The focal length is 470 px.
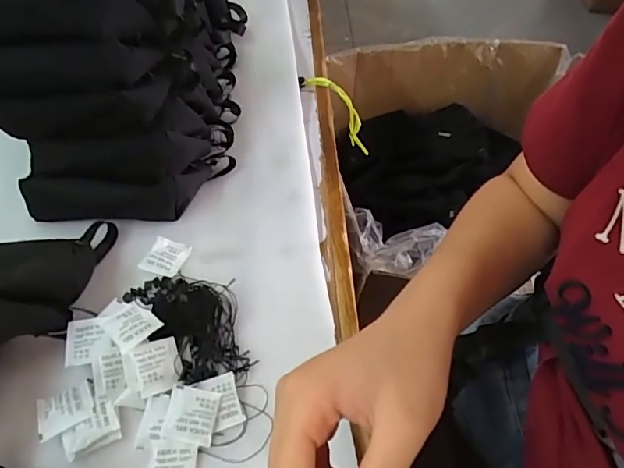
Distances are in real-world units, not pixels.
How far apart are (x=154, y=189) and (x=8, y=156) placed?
0.576 feet

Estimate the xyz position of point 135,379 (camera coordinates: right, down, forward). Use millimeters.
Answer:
(-144, 119, 386)

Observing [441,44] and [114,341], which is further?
[441,44]

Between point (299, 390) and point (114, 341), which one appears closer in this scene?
point (299, 390)

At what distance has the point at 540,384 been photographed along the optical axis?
28.4cm

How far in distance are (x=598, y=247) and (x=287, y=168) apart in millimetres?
369

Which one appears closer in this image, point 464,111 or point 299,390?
point 299,390

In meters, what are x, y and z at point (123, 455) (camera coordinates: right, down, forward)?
(-0.146, 0.172, 0.367)

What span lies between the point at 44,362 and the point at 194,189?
0.703 ft

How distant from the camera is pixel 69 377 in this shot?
40.4cm

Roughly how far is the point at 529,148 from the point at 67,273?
15.17 inches

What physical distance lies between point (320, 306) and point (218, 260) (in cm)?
11.5

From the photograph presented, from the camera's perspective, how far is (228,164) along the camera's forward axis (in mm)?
535

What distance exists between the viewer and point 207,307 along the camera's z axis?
43.4 cm

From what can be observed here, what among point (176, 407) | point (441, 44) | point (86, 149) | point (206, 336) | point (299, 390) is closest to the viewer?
point (299, 390)

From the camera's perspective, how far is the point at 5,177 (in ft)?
1.73

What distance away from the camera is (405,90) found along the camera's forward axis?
42.65 inches

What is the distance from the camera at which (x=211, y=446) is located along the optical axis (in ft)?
1.22

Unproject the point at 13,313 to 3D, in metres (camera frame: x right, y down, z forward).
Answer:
(-0.241, 0.064, 0.382)

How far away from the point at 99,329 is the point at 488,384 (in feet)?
1.04

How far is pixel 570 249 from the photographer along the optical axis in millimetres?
273

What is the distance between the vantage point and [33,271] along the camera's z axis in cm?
39.4

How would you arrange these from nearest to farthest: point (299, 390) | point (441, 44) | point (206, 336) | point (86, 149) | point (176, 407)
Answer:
1. point (299, 390)
2. point (176, 407)
3. point (206, 336)
4. point (86, 149)
5. point (441, 44)
